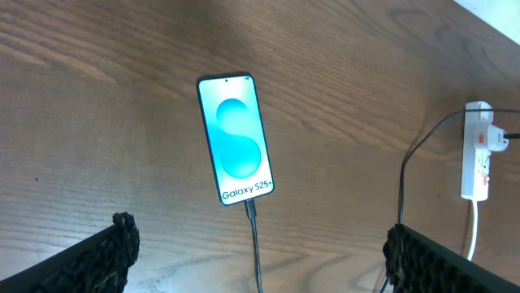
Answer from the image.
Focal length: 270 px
Reading across the image the way English is read, which one comes earlier, the phone @ 228,98 or the white adapter @ 484,139? Format: JSON -> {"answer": "the phone"}
Shifting the phone @ 228,98 which way, left or right in the camera view, would widen the horizontal gap between it and the white adapter @ 484,139? Format: JSON -> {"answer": "left"}
Suppose a cable pulls the phone @ 228,98 and the white adapter @ 484,139 toward the lens at the same speed. Does the white adapter @ 484,139 arrive first? Format: JSON -> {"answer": "no"}
